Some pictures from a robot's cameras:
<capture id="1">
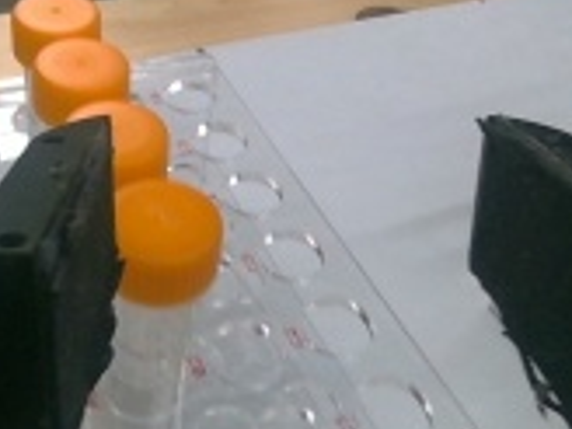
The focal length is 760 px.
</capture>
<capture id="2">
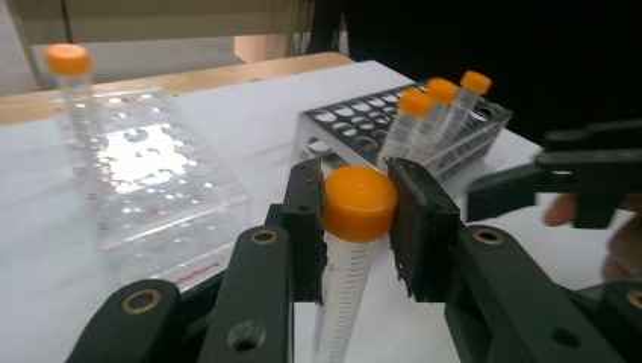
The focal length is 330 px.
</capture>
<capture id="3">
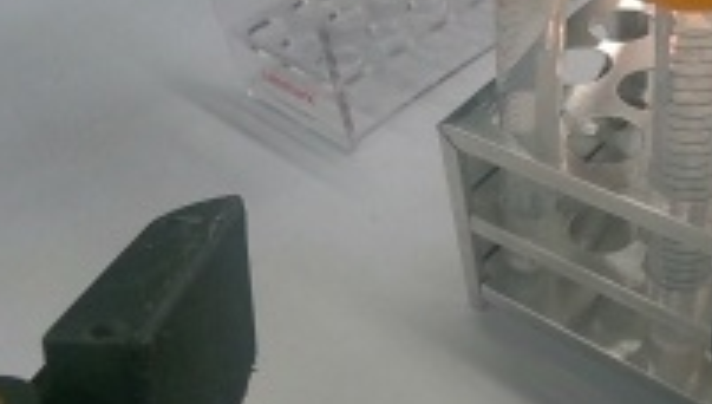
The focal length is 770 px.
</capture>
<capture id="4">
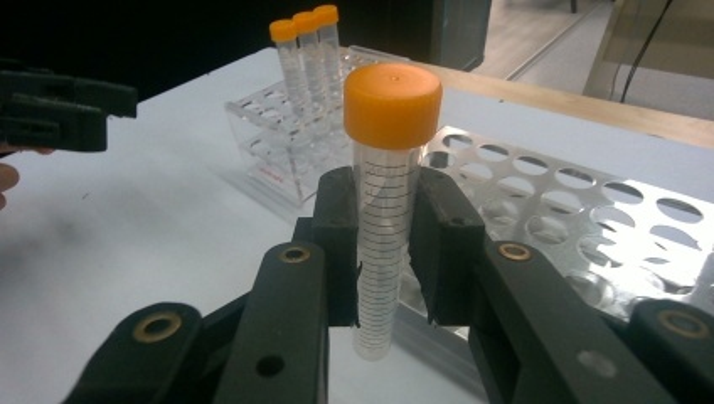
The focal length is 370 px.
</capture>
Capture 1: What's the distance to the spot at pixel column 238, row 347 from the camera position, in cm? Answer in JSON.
{"result_cm": 17.6}
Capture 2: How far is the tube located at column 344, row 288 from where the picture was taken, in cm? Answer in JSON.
{"result_cm": 10.1}
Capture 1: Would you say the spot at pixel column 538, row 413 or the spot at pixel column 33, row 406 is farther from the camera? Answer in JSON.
{"result": "spot at pixel column 538, row 413"}
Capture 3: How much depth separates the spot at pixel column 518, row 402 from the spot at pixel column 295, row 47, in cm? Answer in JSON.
{"result_cm": 9.3}
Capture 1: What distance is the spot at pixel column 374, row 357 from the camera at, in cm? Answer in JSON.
{"result_cm": 17.9}
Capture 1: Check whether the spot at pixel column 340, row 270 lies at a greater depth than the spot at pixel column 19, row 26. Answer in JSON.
{"result": true}
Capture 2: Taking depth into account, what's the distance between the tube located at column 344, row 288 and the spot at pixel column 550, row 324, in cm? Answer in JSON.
{"result_cm": 6.3}
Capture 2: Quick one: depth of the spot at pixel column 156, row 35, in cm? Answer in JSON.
{"result_cm": 140.2}
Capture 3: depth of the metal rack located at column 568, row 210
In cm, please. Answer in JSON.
{"result_cm": 19.4}
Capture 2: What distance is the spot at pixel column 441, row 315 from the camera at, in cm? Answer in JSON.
{"result_cm": 24.1}
